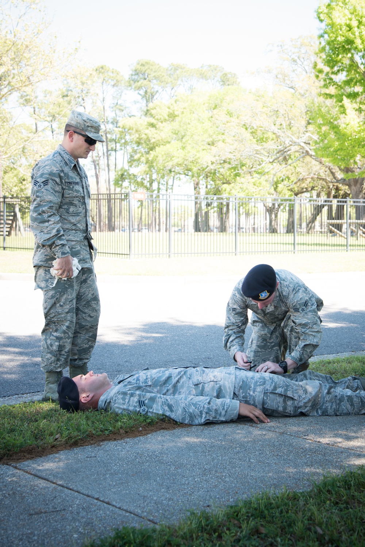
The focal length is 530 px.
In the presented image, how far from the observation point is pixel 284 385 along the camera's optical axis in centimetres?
371

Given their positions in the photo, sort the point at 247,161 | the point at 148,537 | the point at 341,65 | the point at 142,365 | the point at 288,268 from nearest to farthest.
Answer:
the point at 148,537, the point at 142,365, the point at 288,268, the point at 341,65, the point at 247,161

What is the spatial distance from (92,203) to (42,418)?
26.3 meters

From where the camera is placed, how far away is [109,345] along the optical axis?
21.0 feet

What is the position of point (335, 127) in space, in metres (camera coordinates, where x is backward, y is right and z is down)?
(-23.92, 6.88, -6.53)

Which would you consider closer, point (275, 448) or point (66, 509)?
point (66, 509)

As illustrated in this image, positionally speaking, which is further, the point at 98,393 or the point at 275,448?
the point at 98,393

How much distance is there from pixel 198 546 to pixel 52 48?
961 inches

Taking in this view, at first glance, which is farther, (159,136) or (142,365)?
(159,136)

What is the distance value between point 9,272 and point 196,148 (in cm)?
3196

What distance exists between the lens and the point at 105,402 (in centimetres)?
383

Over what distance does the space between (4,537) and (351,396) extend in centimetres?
258

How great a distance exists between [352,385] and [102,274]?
10696 millimetres

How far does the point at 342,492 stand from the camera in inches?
95.2

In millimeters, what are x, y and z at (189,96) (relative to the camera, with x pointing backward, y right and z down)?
(-46844, 625, -15549)

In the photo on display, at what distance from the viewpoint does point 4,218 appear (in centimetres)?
2256

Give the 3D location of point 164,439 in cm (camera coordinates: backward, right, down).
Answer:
(-336, -11, 104)

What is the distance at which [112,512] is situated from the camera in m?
2.36

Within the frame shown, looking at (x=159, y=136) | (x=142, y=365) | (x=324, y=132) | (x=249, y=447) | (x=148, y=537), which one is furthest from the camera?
(x=159, y=136)

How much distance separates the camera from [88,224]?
14.9 feet

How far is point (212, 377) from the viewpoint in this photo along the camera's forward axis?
12.3 ft

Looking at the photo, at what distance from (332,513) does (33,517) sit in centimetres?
128

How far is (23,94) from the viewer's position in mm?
27281
